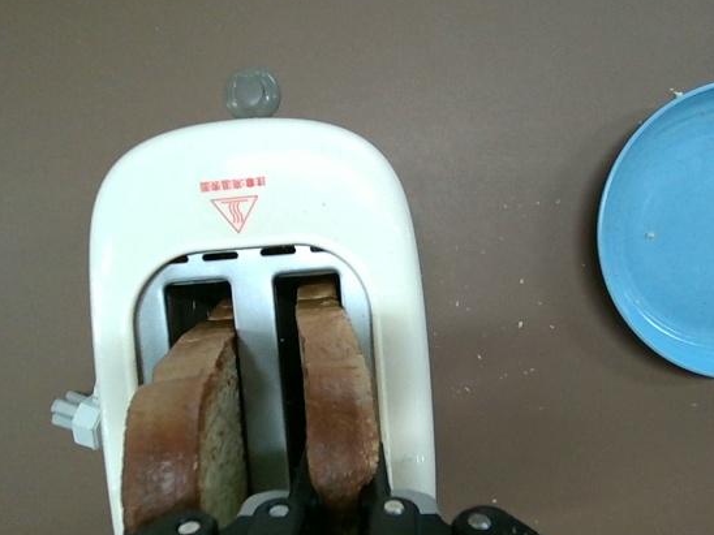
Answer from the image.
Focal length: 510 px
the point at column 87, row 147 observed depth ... 352 millimetres.
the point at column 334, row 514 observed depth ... 123 millimetres.
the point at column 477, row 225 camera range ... 349 millimetres.
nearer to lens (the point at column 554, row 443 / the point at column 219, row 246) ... The point at column 219, row 246.
